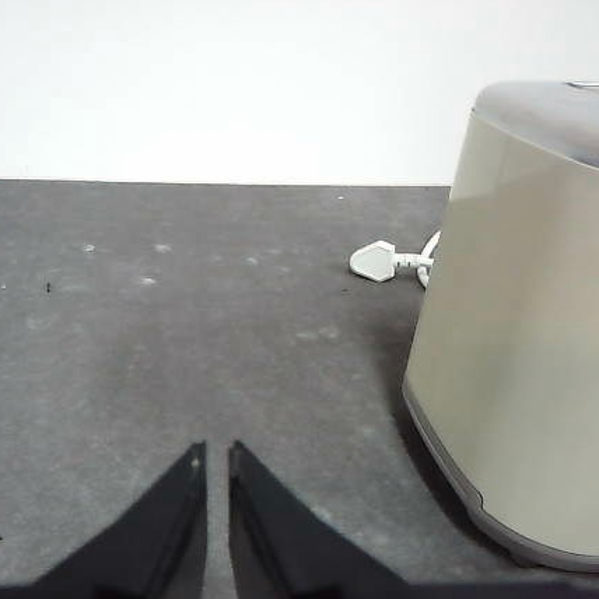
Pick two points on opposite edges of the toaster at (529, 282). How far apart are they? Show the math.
Actual span ≈ 19.7 cm
Opposite edges: (529, 83), (529, 560)
Apparent span = 560 − 83 = 477 px
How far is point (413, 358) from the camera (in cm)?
34.8
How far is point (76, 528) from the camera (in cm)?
28.0
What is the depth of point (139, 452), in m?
0.326
